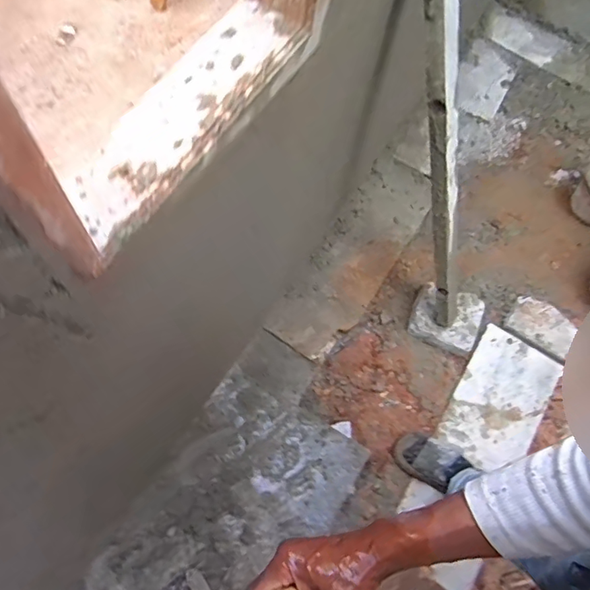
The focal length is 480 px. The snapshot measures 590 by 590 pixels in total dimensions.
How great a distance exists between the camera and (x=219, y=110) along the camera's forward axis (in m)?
0.547

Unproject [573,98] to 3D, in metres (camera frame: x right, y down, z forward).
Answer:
(1.140, -0.803, 2.097)

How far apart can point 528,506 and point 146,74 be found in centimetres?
213.4

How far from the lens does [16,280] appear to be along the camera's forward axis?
35.6 cm

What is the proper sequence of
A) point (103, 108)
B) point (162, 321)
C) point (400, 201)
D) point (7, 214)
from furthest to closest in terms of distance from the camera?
1. point (103, 108)
2. point (400, 201)
3. point (162, 321)
4. point (7, 214)

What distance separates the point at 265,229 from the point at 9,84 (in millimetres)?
1309

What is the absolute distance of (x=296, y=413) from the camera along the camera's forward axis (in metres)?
1.327

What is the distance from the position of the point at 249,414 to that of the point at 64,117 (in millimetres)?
1429

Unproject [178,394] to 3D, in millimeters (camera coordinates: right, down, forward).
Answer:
(-318, 271, 1293)

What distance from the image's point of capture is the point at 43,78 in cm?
195.9

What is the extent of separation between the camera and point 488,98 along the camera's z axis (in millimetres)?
2011

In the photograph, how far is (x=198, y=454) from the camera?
1250mm

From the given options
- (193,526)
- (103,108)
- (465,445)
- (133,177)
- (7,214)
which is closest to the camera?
(7,214)

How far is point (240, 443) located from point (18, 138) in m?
1.107

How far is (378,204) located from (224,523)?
1.150m

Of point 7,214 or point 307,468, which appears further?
point 307,468

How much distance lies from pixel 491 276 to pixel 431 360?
0.417 meters

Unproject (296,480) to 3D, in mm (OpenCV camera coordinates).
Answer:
(3, 485, 1252)

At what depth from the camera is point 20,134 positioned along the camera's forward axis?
29.5 centimetres

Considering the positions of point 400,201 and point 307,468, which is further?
point 400,201

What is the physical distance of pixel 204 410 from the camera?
1.314 m

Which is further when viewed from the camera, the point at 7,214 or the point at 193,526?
the point at 193,526

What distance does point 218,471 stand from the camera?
124.2 cm
